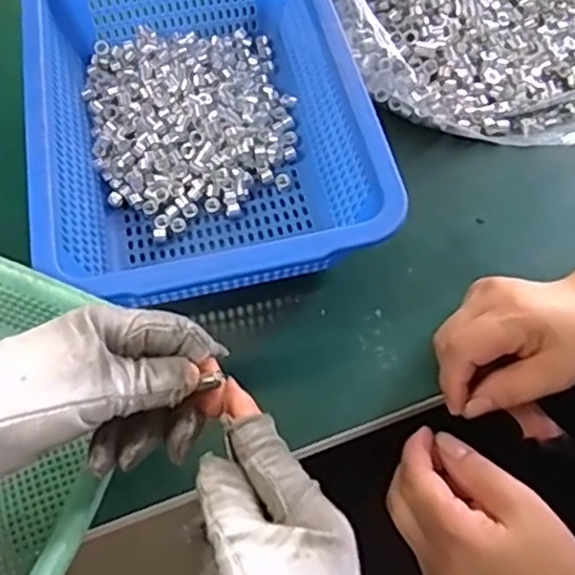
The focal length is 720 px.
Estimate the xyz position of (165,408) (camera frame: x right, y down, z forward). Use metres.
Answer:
(-0.055, 0.053, 0.328)

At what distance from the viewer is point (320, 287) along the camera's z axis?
0.533 m

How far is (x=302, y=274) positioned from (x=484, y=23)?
29.0 cm

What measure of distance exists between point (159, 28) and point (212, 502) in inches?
17.56

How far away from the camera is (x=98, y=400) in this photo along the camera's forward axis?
0.979ft

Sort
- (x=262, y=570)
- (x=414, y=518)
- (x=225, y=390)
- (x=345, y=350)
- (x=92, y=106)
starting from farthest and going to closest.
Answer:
(x=92, y=106), (x=345, y=350), (x=414, y=518), (x=225, y=390), (x=262, y=570)

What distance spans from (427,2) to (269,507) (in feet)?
1.503

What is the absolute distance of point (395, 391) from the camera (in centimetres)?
50.3

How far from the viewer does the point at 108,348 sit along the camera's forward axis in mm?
313

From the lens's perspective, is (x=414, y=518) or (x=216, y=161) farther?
(x=216, y=161)

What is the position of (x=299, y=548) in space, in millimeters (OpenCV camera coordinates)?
(4, 94, 278)

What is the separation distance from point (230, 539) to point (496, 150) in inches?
16.28

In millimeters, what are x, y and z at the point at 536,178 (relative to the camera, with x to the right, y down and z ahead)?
(199, -88, 576)

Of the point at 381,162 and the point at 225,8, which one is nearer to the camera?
the point at 381,162

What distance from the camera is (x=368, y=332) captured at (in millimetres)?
516

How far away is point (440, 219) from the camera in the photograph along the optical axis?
56.3cm

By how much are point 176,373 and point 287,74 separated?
372 mm

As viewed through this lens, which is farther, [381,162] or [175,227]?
[175,227]

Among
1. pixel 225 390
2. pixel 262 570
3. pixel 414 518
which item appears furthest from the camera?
pixel 414 518

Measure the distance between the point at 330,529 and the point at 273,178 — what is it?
1.082ft

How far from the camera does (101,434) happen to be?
32.3 centimetres

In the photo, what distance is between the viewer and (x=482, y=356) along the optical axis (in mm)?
444

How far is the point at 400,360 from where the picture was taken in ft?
1.681
